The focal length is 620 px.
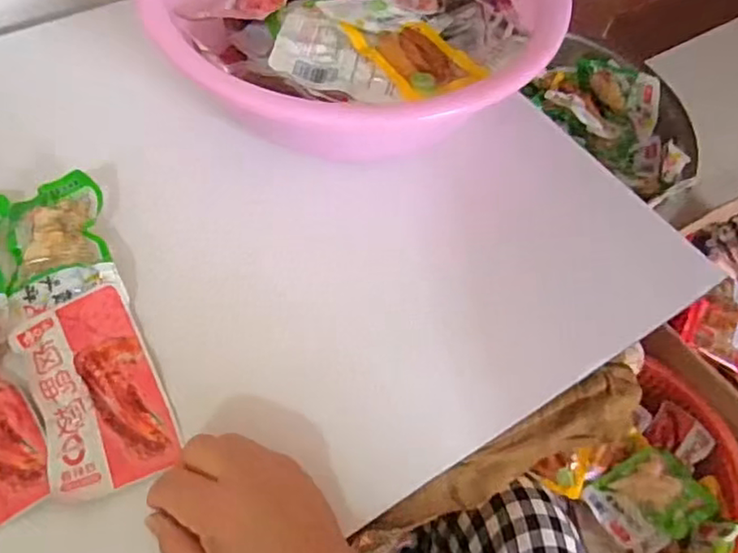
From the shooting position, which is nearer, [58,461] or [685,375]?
[58,461]

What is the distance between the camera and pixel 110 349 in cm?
41.1

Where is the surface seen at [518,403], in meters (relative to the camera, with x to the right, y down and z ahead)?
(0.099, 0.085, 0.432)

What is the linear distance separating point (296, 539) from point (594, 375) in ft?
0.783

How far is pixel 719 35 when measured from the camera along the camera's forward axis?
1939mm

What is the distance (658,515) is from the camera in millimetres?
819

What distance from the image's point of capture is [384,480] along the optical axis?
39.9cm

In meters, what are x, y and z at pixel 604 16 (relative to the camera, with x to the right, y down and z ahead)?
(0.519, -0.581, 1.399)

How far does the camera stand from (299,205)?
0.521 m

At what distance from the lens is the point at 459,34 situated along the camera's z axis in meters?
0.579

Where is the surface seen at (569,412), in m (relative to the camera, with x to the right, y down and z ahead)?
(0.133, 0.091, 0.433)

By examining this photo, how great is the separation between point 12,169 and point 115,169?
0.085 metres

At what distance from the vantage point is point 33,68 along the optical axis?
0.516 meters

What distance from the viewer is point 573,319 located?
0.513m

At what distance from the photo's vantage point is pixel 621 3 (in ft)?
4.605

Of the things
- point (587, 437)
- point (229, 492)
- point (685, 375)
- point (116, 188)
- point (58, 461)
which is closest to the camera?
point (229, 492)

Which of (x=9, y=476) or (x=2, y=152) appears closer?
(x=9, y=476)

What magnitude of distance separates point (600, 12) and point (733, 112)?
0.822 meters

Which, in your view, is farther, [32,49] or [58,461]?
[32,49]

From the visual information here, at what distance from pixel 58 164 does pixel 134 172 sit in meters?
0.066

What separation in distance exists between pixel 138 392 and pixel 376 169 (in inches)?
10.46

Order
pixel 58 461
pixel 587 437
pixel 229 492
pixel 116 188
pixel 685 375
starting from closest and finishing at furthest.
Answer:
pixel 229 492 < pixel 58 461 < pixel 587 437 < pixel 116 188 < pixel 685 375

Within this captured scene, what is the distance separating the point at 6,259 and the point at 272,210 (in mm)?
205
